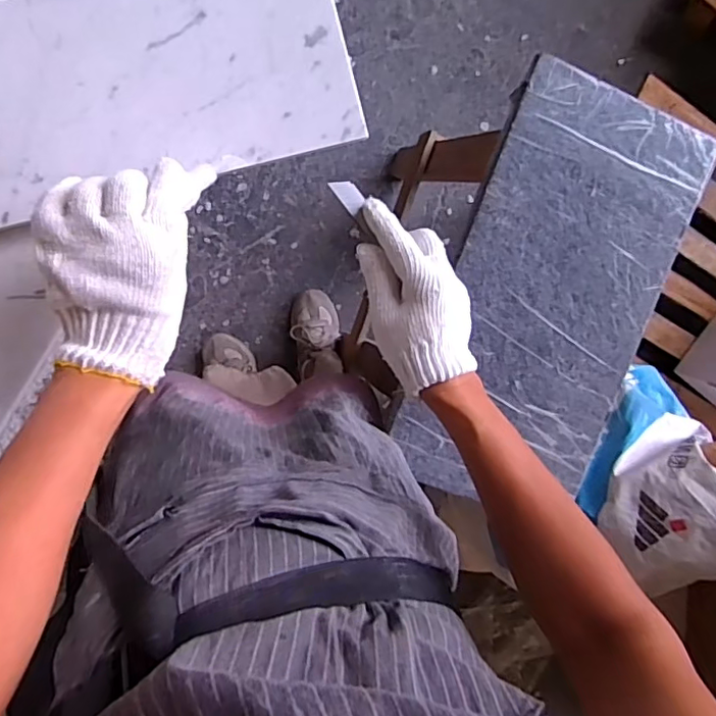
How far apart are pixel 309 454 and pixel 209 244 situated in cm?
79.3

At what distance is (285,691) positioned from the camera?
0.246 metres

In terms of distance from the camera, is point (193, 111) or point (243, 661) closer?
point (243, 661)

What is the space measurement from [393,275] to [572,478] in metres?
0.417

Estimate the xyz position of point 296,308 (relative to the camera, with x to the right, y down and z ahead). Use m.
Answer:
(-0.132, -0.110, 1.233)

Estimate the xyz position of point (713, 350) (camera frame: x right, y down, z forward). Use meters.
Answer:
(0.901, -0.024, 1.451)

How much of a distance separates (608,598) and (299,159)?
106.7 centimetres

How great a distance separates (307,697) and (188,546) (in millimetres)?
174

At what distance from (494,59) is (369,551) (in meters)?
1.168

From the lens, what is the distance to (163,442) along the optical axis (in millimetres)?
572

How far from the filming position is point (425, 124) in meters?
1.228

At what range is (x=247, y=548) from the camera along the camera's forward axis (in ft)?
1.268

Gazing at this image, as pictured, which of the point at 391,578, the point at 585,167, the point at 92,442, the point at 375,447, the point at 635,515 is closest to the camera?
the point at 92,442

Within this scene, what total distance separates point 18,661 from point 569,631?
310 millimetres

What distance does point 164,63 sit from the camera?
1.344 feet

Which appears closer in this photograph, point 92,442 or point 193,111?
point 92,442

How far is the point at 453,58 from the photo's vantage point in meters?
1.214

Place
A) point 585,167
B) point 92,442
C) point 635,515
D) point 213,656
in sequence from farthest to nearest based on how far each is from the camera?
1. point 635,515
2. point 585,167
3. point 92,442
4. point 213,656

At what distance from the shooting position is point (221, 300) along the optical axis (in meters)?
1.241

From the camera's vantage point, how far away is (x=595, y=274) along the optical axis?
66.9 cm

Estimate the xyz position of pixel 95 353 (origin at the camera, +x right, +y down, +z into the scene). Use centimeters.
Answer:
(-16.1, -0.4, 35.8)

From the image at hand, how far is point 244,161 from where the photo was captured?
42.9 centimetres
